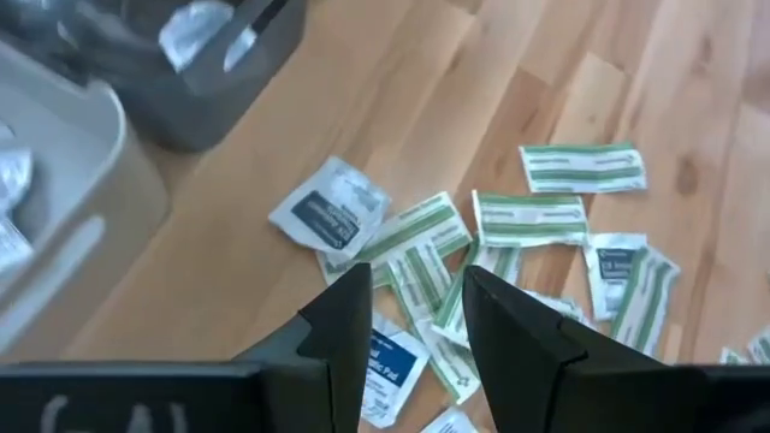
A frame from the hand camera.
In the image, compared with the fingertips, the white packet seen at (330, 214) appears higher.
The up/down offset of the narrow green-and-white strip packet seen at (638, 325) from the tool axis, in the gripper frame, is 3.6 inches down.
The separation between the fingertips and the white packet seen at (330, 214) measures 4.7 inches.
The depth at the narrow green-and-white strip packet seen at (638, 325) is 9.7 inches.
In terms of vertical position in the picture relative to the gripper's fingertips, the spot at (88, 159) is further up.
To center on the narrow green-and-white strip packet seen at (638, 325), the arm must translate right.
